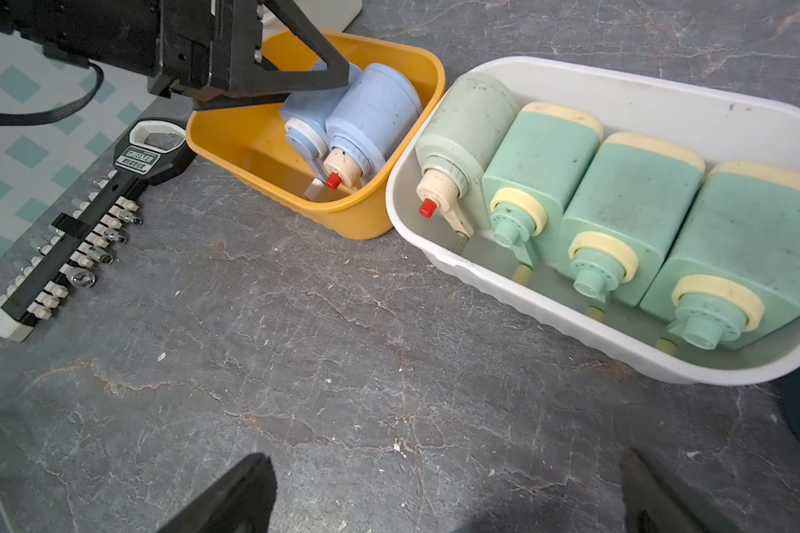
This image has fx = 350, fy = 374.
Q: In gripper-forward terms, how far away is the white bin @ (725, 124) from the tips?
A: Around 7.0 inches.
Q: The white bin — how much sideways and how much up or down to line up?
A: Right: 6.9 inches and up: 2.8 inches.
